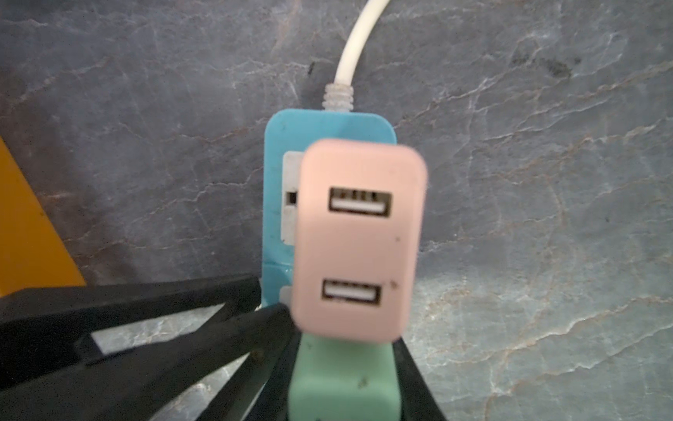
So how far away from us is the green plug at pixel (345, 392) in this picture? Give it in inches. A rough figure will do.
About 2 inches.
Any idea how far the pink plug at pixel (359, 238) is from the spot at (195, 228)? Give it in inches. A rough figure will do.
About 5 inches.
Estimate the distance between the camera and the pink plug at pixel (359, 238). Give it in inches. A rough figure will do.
About 2 inches.
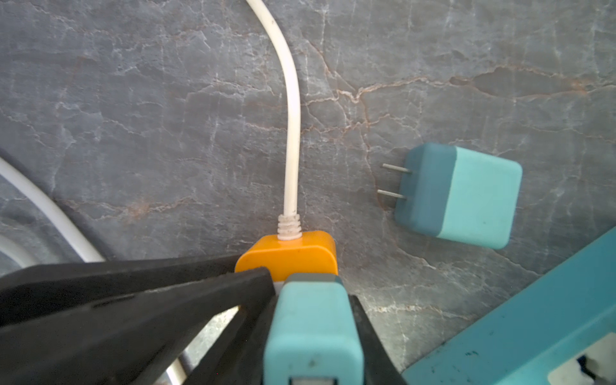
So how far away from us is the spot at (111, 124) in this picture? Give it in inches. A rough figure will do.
About 6 inches.
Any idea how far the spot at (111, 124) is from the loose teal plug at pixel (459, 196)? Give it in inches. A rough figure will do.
About 8 inches.
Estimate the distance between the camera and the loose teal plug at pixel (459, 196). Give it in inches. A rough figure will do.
About 4 inches.
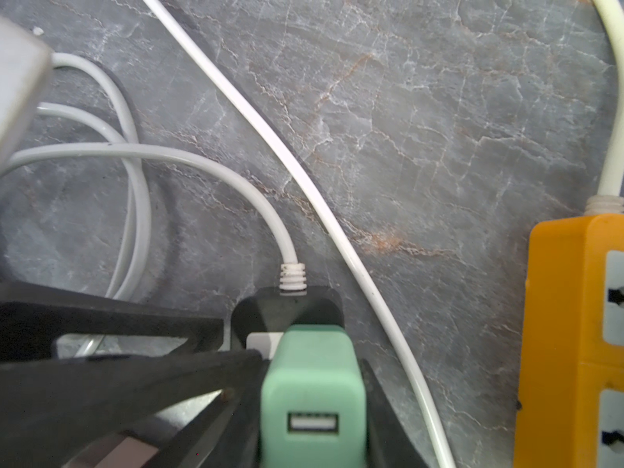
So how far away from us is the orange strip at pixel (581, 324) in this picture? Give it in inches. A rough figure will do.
About 4 inches.
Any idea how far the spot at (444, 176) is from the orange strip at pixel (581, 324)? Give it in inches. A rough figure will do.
About 3 inches.
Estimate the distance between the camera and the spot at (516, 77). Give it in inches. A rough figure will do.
About 6 inches.
